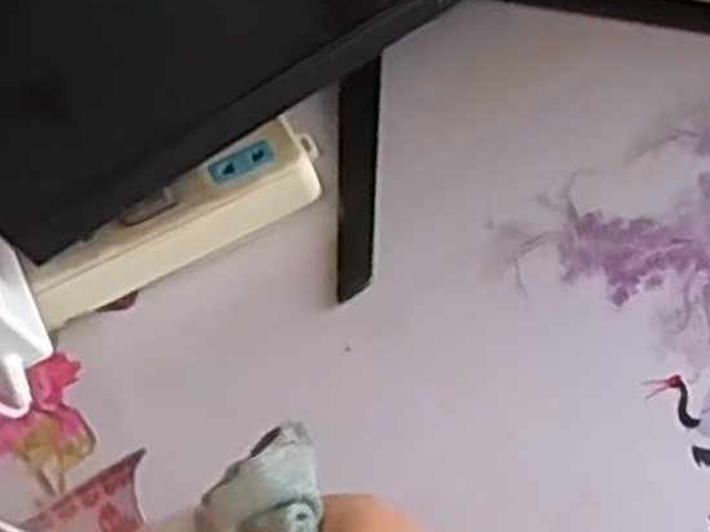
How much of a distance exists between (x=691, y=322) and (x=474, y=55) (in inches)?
8.30

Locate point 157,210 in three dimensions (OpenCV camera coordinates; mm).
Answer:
(-95, -27, 545)

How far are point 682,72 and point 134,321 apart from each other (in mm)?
328

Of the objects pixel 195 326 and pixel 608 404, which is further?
pixel 195 326

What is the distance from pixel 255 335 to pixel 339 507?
0.592 ft

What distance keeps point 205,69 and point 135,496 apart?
10.79 inches

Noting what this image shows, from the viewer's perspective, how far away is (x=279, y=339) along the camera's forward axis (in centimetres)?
53.1

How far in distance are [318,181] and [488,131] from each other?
9.7 cm

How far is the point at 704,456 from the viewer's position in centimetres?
44.1

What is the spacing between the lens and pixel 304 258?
544 millimetres

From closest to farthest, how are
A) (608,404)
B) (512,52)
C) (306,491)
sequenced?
(306,491), (608,404), (512,52)

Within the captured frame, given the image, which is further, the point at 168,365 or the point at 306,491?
the point at 168,365

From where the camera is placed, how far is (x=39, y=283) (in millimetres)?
535

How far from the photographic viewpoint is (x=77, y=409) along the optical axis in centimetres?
54.1

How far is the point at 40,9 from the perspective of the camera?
712mm

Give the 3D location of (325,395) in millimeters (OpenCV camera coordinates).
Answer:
(-13, 65, 510)

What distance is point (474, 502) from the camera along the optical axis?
0.464 m

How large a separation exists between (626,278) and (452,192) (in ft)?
0.361

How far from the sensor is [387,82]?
0.592 m

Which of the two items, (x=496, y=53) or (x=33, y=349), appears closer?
(x=33, y=349)

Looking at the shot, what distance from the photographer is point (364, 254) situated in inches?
21.29

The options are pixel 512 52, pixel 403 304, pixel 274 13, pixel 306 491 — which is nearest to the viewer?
pixel 306 491

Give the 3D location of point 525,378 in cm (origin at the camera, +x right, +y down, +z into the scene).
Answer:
(8.3, 5.5, 48.5)
